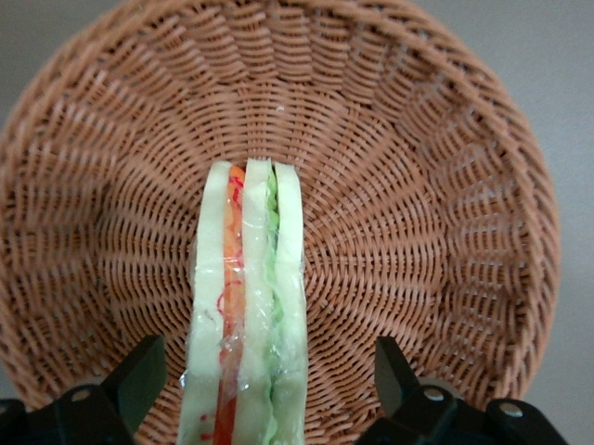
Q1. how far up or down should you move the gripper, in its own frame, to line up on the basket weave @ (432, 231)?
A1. Shift 4.1 cm up to line up.

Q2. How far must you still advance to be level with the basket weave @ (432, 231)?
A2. 6.0 cm forward.

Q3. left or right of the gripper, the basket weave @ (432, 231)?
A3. Right!

